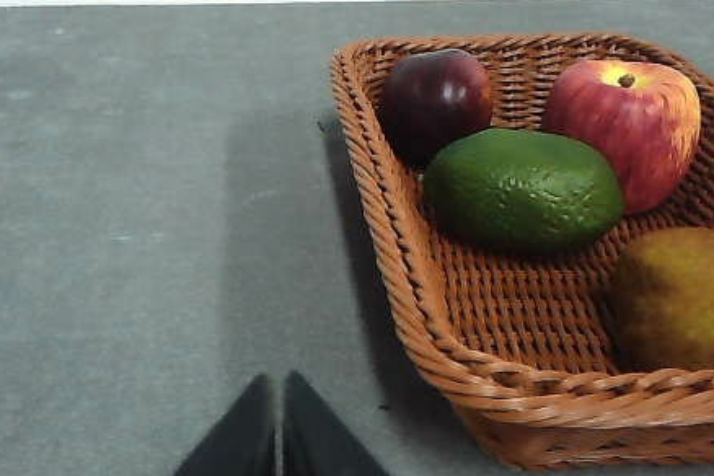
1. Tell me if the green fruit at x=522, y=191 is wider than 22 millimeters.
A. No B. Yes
B
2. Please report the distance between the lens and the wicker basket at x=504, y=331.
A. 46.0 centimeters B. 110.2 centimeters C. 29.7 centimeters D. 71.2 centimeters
C
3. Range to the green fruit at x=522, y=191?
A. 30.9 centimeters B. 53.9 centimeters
A
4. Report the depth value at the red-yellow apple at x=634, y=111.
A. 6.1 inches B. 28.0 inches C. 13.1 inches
C
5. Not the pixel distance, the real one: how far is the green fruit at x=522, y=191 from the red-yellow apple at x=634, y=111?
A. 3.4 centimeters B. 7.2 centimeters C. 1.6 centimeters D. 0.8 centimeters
B
